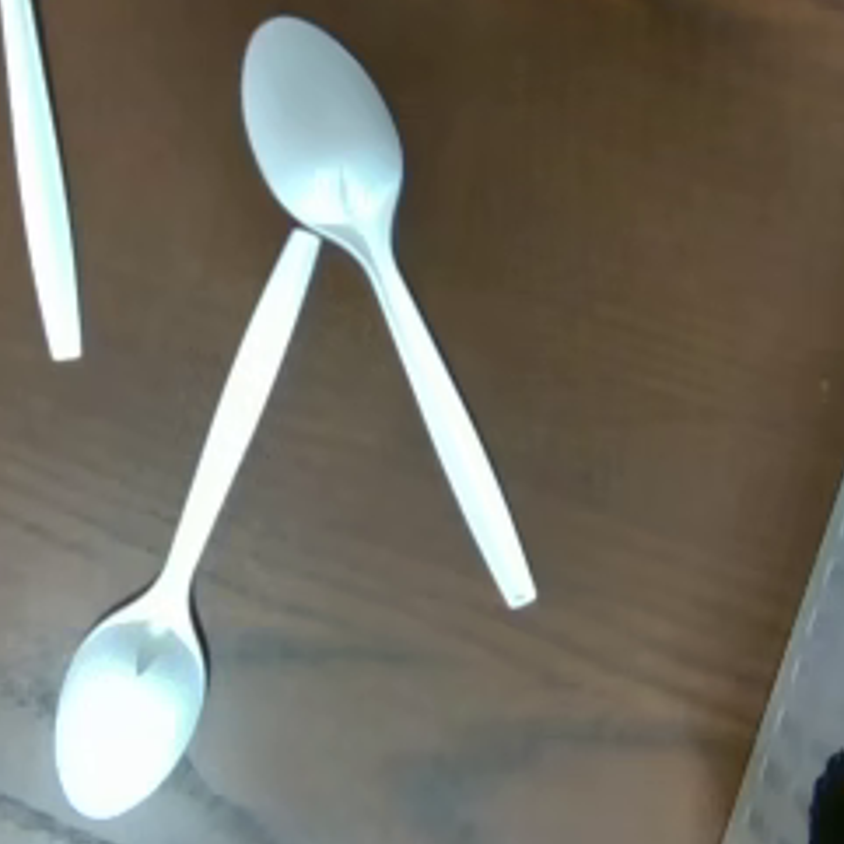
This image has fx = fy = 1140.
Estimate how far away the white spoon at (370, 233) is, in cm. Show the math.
True size ≈ 14.4 cm
Edges: (267, 26), (510, 512)
Apparent size = √((510 - 267)² + (512 - 26)²) = 543 px
Distance = focal length · true size / apparent size = 1140 · 14.4 / 543 = 30.2 cm
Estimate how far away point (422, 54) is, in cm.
30.1
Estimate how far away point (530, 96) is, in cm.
30.1
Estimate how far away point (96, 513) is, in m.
0.306
